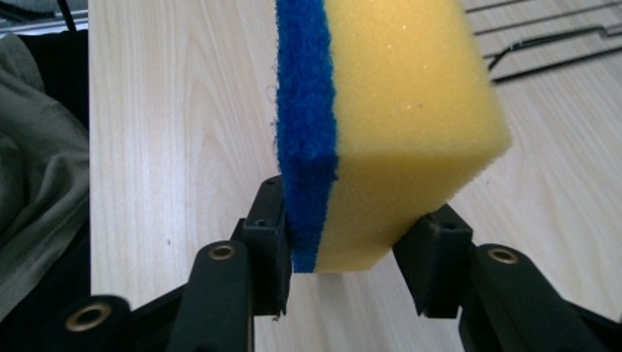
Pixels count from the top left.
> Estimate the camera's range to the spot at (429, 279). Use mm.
Close to 73 mm.
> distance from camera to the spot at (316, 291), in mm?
I'd estimate 162 mm.
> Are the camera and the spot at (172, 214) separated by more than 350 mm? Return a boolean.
False
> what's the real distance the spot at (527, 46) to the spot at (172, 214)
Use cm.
I get 27.3 cm.
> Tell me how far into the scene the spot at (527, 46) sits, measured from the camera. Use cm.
The spot at (527, 46) sits about 23.6 cm away.
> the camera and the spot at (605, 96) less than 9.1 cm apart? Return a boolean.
False
